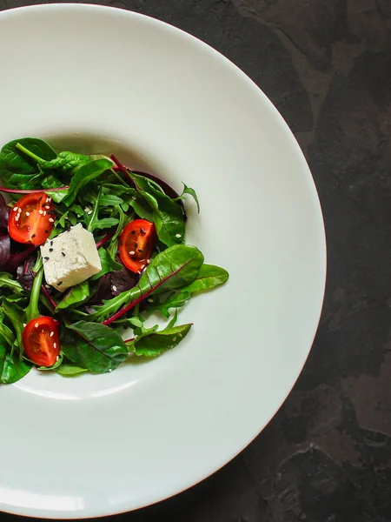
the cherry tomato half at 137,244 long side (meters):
0.028
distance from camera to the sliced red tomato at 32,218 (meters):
0.442
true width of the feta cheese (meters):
0.029
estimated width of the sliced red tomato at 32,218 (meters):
0.023
